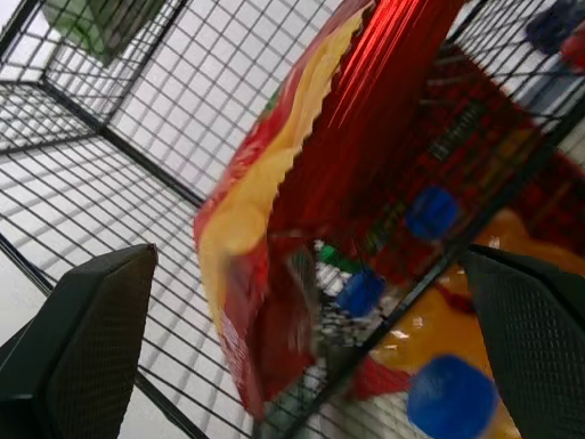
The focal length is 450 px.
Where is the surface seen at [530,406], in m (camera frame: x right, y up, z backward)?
(0.042, -0.033, -0.080)

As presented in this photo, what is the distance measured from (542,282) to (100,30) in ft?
0.772

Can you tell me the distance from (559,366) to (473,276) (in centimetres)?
3.3

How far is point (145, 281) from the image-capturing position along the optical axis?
0.331 feet

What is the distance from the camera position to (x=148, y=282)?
4.06 inches

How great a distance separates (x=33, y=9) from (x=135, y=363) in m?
0.137

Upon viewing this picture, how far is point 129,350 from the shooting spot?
0.087 m

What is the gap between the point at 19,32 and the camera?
16.6 centimetres

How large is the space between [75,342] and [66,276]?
2.0 cm

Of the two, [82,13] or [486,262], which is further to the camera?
[82,13]

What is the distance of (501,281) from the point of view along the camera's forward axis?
9.2 centimetres

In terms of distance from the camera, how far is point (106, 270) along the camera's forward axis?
0.261 feet

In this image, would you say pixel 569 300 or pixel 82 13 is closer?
pixel 569 300

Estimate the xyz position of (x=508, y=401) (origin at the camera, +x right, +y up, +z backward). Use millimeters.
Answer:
(41, -35, -87)

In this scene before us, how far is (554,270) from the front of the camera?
8.4 cm

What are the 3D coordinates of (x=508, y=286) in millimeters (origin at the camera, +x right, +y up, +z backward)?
(42, -13, -90)

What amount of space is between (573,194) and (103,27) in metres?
0.302

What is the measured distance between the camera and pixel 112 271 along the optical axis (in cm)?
8.0

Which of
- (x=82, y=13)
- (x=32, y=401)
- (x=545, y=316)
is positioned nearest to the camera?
(x=32, y=401)

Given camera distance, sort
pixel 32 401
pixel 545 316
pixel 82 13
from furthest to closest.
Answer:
pixel 82 13 > pixel 545 316 > pixel 32 401

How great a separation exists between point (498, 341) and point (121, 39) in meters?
0.246

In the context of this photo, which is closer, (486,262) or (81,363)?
(81,363)

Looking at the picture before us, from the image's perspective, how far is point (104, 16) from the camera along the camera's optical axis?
0.222 metres
